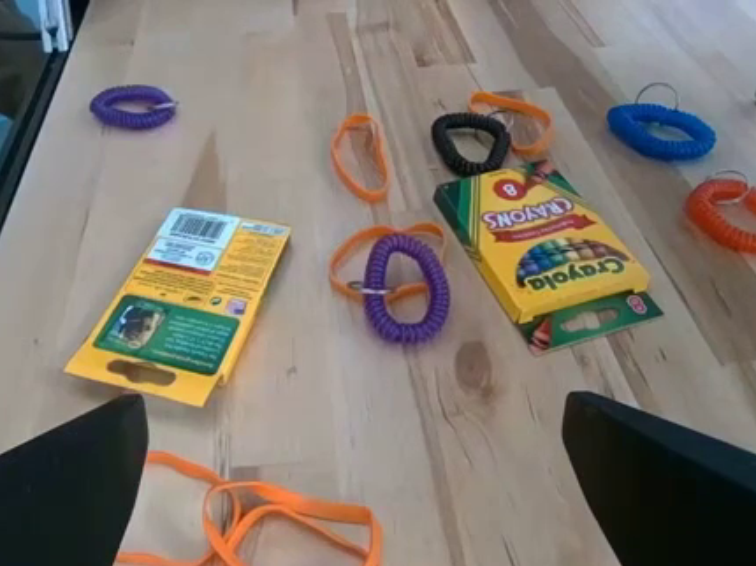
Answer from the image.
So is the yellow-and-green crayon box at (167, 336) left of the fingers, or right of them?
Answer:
Left, I think.
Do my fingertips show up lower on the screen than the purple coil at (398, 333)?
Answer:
Yes.
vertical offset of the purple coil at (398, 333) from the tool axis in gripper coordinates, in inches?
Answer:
The gripper should go 1.8in down.
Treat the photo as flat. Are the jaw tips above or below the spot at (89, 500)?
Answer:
In the photo, the jaw tips are above the spot at (89, 500).
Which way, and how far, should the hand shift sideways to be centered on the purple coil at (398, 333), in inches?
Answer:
Looks like 1.1in right.
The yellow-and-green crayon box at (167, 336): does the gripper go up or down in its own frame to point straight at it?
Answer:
The gripper should go down.
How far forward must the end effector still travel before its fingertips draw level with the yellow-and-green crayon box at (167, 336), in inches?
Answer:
The yellow-and-green crayon box at (167, 336): 5.9in.
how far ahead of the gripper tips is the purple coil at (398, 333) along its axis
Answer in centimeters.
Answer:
14.9cm ahead.
